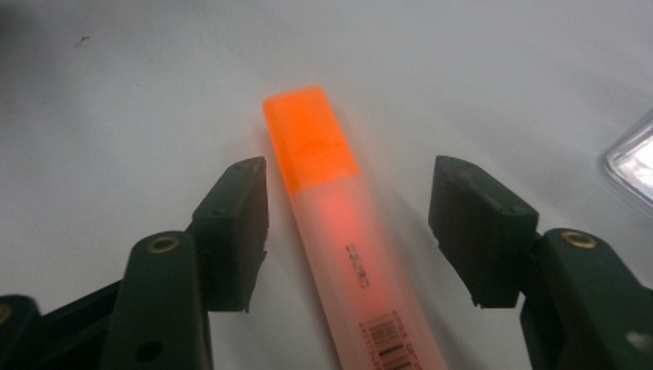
Input: Would you say the spot at (239, 65) lies more than 300 millimetres from where the camera is? Yes or no?
Output: no
Input: Which object has the greater depth, the spot at (476, 142) or the spot at (553, 36)?
Output: the spot at (553, 36)
Input: I want to know how far the spot at (254, 302) is from the spot at (476, 142). (Unit: mm) No need to be exact. Spell it out.
Output: one hundred millimetres
Input: What's the distance from my viewpoint to the spot at (549, 270)? (Unit: mm) No need to be exact. Spell it out.
Output: sixty-three millimetres
Input: How far away does the spot at (604, 181) sit from the point where this was shot? (Unit: mm) No need to be exact. Spell it out.
Output: one hundred twenty-two millimetres
Input: dist the spot at (553, 36) to the spot at (398, 316)? (Unit: mm) No need to be exact. Spell it out.
Output: one hundred fifty-nine millimetres
